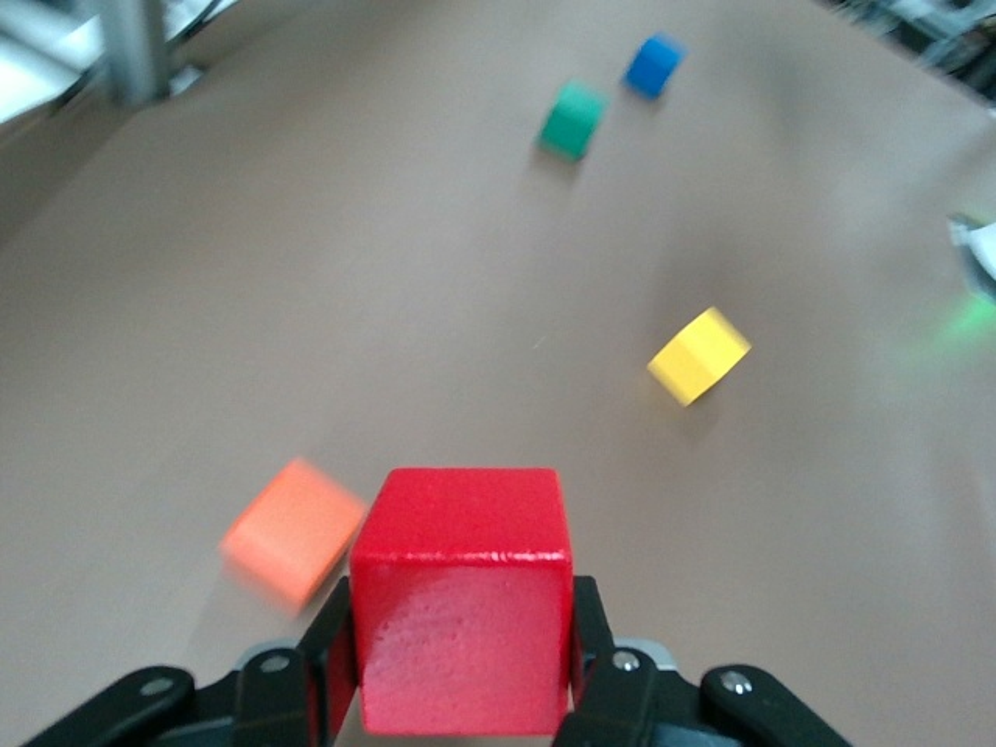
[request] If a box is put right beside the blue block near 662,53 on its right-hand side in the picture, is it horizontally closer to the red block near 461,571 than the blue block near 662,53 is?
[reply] No
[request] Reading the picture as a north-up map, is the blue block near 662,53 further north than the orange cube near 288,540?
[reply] Yes
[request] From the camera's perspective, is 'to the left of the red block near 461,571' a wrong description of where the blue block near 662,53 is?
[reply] Yes
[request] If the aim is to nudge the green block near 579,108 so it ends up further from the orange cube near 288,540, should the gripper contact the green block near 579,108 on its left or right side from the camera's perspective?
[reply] Left
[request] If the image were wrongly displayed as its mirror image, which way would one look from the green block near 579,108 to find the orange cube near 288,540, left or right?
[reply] Right
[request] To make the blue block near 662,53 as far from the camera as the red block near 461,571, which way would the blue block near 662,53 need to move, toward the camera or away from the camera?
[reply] Toward the camera
